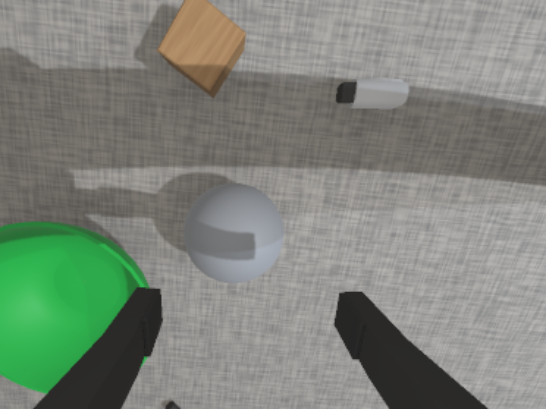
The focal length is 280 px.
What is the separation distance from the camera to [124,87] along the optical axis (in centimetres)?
20.2

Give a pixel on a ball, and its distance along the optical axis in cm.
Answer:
(234, 233), 16.6 cm

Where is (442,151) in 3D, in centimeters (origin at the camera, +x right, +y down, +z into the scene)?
(12.7, -3.8, 24.7)

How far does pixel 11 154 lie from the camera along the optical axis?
0.650 ft

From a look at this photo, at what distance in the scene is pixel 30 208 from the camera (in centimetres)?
20.8

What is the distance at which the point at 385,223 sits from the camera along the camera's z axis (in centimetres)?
25.5

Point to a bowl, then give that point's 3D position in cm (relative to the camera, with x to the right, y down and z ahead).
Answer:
[38,296], at (-20.8, 8.2, 21.7)

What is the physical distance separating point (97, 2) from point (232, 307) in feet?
0.835

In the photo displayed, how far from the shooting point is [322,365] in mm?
281

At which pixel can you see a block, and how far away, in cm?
(203, 43), 17.1 cm

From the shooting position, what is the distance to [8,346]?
7.58 inches

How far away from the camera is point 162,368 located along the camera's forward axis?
10.19 inches

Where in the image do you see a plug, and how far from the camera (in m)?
(373, 93), 0.212 m

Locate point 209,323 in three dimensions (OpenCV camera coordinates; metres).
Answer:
(-0.062, 0.114, 0.254)

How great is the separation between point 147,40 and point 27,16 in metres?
0.083

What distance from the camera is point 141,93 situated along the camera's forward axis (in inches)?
8.05
